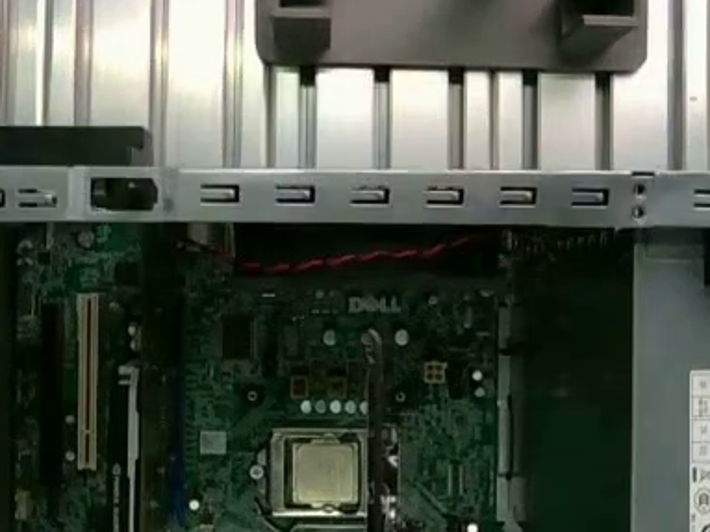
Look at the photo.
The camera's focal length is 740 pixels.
The distance between the lens and the motherboard at (299, 360) is 37.0 cm.
The point at (238, 436) is more remote from the camera than the point at (544, 215) by 14.6 cm.
The processor at (319, 471) appears at a camera distance of 36.4 cm.
The point at (125, 264) lies at roughly 36.6 cm from the camera.
Seen from the camera, the point at (223, 117) lies at a depth of 38.5 cm.
Along the camera's viewing axis, the point at (327, 492) is 36.4 cm out.
The point at (232, 494) appears at a camera distance of 36.6 cm.
Going straight from the motherboard at (299, 360) to the point at (223, 117) covers 13.3 cm.
